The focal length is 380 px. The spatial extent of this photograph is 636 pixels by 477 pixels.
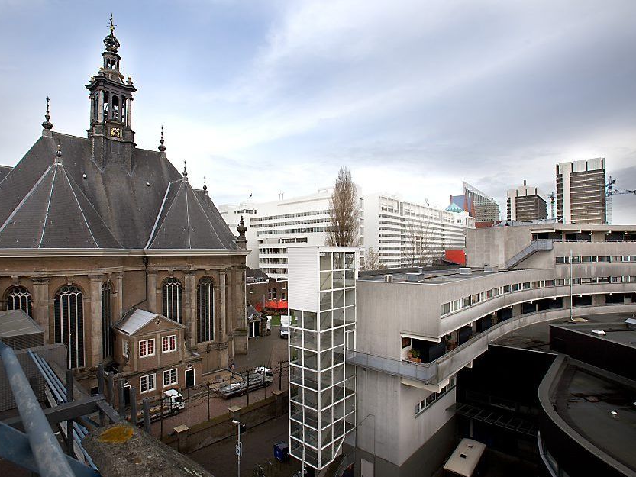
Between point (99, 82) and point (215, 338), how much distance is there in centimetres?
2346

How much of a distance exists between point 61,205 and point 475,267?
35689mm

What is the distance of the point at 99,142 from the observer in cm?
3109

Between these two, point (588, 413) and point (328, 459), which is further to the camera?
point (328, 459)

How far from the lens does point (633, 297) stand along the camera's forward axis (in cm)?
3857

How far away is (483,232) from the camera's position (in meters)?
37.7

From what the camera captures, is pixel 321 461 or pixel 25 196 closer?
pixel 321 461

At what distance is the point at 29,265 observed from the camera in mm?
23271

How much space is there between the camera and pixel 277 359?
34.2 metres

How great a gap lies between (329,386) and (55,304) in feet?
61.3

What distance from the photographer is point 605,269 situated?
121 feet

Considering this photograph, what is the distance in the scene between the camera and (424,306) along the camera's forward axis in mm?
18236

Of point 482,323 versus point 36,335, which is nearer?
point 36,335

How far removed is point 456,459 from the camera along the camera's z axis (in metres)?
20.5

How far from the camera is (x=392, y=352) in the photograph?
19.0 metres

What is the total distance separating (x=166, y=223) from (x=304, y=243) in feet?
154

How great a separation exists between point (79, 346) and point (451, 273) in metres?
27.0

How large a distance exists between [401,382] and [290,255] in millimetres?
8158

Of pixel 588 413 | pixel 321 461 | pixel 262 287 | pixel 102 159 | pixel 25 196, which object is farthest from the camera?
pixel 262 287

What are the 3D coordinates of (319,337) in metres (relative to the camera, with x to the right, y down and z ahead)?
(0.06, 4.71, 18.07)

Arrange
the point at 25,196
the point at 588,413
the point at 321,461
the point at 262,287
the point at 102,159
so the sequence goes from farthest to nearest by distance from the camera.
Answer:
the point at 262,287 > the point at 102,159 > the point at 25,196 > the point at 321,461 > the point at 588,413

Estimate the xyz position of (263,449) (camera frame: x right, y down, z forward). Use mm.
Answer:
(-3103, 11884, 21318)

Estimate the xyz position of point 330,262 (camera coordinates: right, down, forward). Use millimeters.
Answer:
(577, 1159, 18563)
